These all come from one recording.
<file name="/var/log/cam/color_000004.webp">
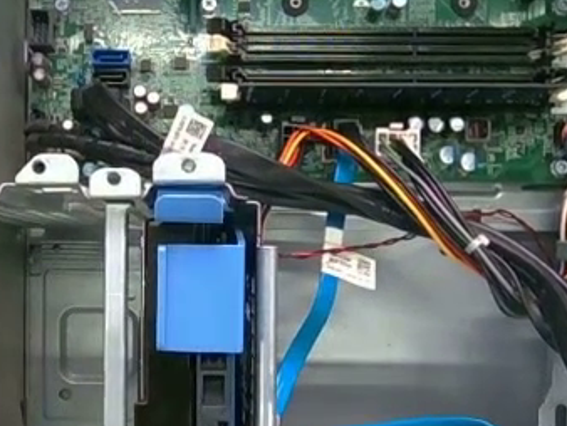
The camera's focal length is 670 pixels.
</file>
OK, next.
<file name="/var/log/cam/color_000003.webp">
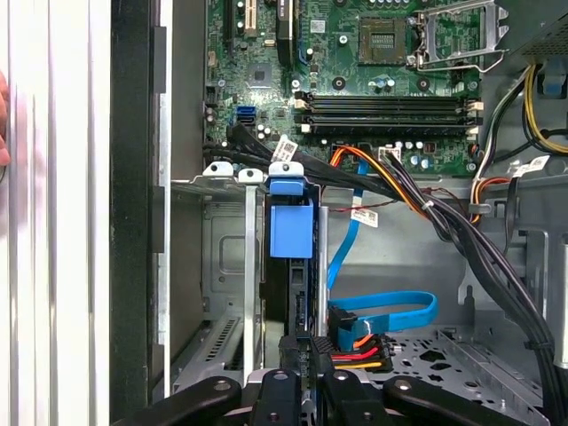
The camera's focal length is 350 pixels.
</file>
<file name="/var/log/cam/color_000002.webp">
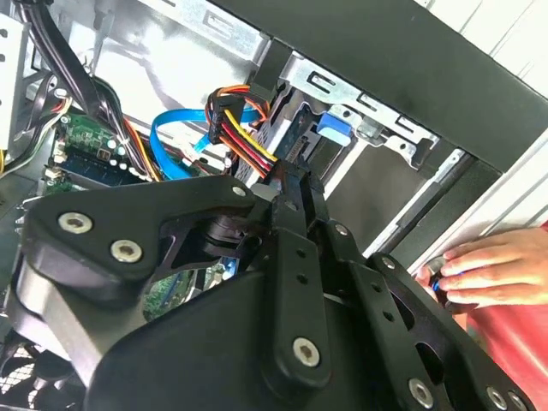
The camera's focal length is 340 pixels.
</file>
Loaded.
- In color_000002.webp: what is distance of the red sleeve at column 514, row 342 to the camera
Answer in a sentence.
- I'd estimate 56.0 cm.
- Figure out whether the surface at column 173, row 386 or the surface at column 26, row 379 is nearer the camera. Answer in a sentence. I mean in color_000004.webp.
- The surface at column 173, row 386 is closest.
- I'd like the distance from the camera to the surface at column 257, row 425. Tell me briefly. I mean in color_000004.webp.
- 16.9 cm, roughly.
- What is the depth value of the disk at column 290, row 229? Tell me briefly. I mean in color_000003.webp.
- 17.7 cm from the camera.
